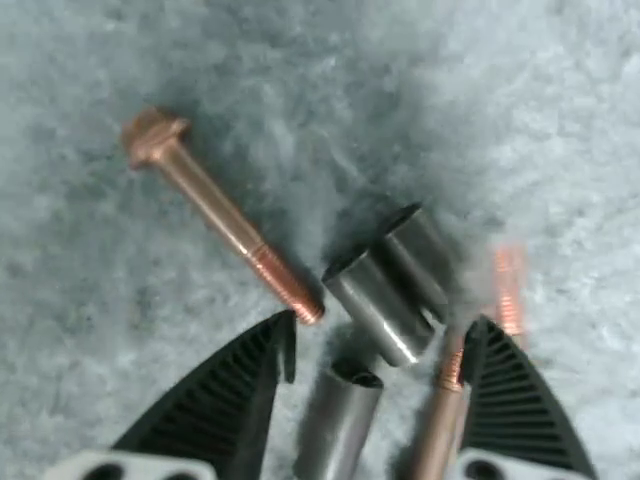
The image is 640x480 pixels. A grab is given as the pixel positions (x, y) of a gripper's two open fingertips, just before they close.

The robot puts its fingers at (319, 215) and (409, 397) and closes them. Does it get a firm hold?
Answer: No

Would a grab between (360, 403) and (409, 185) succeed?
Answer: No

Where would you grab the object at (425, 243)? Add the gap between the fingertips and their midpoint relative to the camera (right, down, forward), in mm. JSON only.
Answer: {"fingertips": [[267, 335], [502, 233]], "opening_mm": 78, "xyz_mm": [17, 13, 135]}

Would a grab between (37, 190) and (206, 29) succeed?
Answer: No

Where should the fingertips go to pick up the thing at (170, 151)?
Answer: [[107, 229], [230, 77]]

